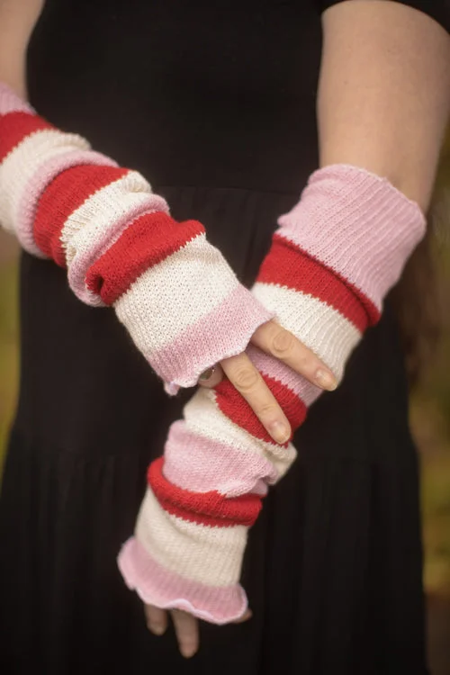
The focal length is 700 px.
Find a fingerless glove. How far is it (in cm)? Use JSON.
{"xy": [227, 431], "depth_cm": 48.7}
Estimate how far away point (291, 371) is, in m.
0.49
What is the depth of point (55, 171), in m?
0.50
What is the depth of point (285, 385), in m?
0.49
